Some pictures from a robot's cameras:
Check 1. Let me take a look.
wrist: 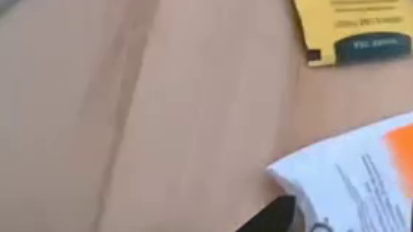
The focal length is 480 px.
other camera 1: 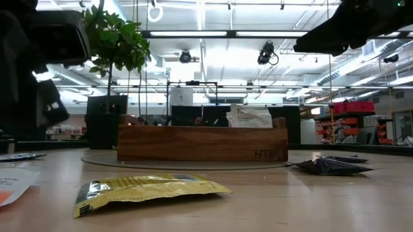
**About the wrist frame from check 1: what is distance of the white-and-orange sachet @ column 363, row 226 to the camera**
roughly 15.3 cm

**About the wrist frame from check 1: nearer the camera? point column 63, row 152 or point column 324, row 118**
point column 63, row 152

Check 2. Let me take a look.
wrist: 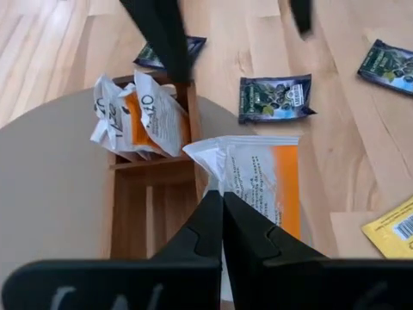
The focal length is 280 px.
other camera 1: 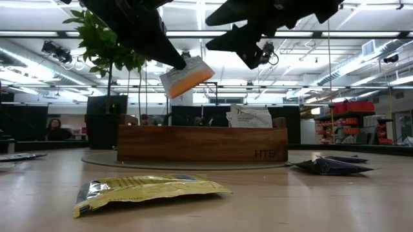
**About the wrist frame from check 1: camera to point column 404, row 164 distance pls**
roughly 17.2 cm

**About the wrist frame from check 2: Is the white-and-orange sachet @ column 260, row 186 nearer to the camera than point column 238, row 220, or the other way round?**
point column 238, row 220

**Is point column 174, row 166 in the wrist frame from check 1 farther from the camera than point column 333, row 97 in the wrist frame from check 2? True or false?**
false

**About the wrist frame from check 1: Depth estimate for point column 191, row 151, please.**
roughly 14.0 cm

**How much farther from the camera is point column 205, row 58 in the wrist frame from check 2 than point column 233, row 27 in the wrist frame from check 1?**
18.5 cm

